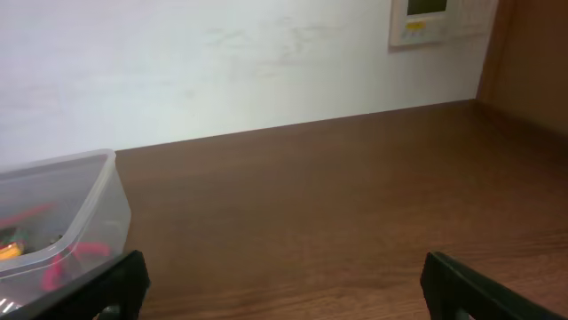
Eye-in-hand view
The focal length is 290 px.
end effector lateral offset to the container at (64, 204) (mm) = left by 290
TCP approach distance the container at (64, 204) (mm) = 246
